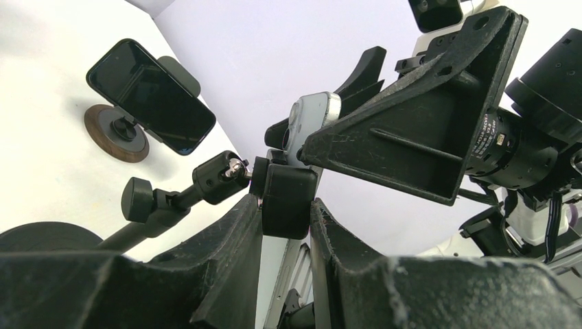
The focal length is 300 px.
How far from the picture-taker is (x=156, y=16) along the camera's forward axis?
0.797 metres

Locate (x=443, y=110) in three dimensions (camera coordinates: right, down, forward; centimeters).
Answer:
(7.8, -3.1, 15.6)

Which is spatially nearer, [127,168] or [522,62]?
[127,168]

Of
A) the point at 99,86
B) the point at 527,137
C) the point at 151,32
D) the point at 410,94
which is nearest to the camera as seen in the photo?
the point at 410,94

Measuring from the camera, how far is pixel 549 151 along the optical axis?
0.718 ft

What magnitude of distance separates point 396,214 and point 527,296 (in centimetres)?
76.4

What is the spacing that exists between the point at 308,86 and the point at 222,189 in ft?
2.000

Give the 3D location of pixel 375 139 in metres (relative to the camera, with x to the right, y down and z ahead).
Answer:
(0.040, -0.014, 0.149)

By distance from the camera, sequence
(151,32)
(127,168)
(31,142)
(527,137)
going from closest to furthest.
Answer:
(527,137), (31,142), (127,168), (151,32)

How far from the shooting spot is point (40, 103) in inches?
13.08

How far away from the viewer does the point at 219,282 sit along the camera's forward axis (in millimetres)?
66

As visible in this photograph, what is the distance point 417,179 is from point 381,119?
0.123ft

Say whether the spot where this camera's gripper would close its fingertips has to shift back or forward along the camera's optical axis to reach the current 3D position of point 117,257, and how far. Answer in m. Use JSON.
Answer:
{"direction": "back", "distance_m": 0.114}

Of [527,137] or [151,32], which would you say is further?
[151,32]

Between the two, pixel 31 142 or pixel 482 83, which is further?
pixel 31 142

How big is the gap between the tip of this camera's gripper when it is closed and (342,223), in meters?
0.654

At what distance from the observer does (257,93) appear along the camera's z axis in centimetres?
77.6

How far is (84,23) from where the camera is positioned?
49.3cm

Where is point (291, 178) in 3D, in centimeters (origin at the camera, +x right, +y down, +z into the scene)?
(-0.2, 0.5, 13.9)

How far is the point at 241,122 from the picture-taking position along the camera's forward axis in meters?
0.794

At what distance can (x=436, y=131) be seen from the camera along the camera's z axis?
6.18 inches

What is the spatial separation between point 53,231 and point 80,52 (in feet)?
1.023

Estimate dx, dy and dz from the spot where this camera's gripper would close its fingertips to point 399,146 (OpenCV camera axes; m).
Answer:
(0.058, -0.027, 0.002)

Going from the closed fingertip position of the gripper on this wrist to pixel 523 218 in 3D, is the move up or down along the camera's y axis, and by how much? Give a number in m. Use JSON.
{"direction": "down", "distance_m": 0.046}

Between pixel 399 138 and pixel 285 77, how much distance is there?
64.8 cm

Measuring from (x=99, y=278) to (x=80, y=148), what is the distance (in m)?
0.391

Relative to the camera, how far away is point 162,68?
1.214 feet
